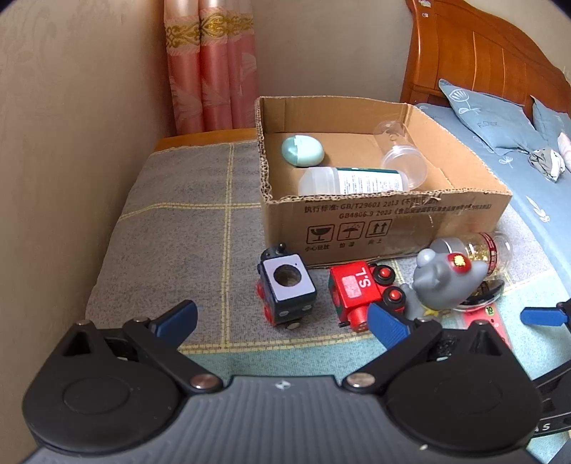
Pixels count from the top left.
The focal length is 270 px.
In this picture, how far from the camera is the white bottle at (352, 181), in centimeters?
19.2cm
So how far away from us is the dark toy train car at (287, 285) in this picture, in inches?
6.6in
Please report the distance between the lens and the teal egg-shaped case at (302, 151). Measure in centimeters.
29.7cm
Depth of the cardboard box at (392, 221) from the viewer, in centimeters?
19.8cm
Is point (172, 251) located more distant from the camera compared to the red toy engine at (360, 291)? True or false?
true
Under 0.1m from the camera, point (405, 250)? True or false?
false
